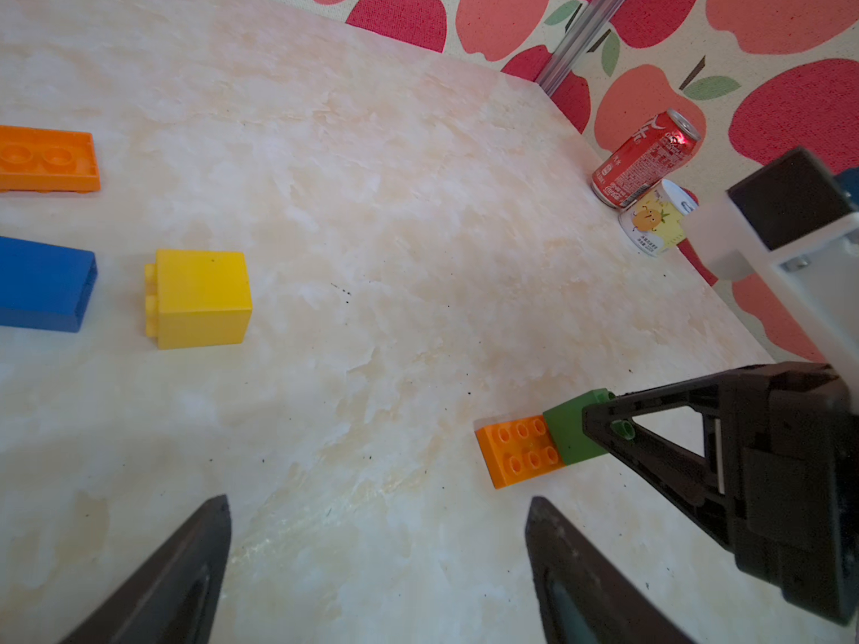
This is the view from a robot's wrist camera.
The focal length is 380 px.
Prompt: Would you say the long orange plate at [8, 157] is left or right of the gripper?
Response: I'm going with left.

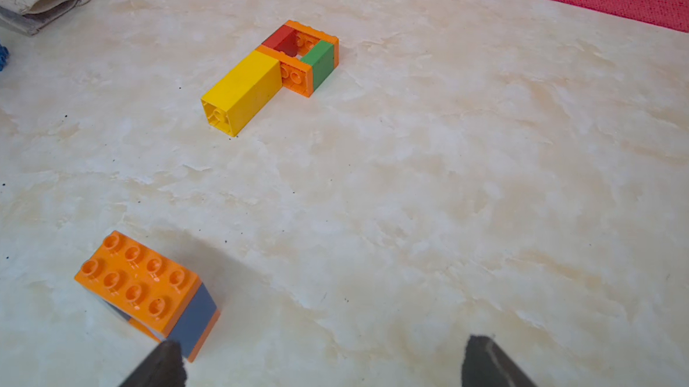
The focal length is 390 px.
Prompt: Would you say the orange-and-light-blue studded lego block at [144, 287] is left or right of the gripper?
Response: I'm going with left.

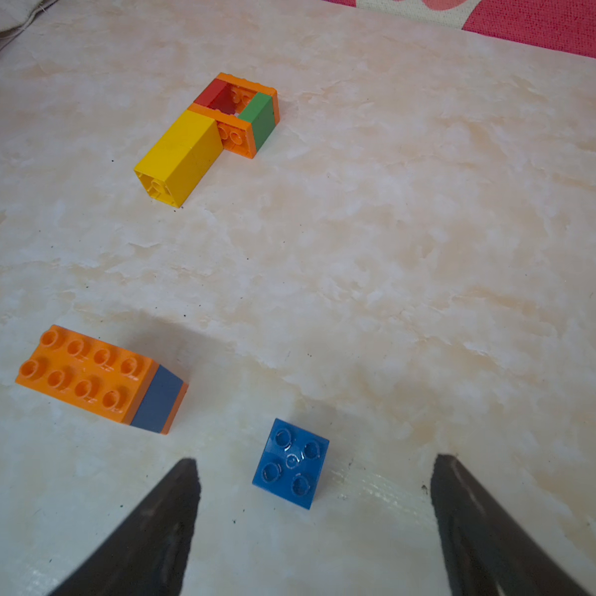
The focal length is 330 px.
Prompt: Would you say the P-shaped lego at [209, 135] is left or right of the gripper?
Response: I'm going with left.

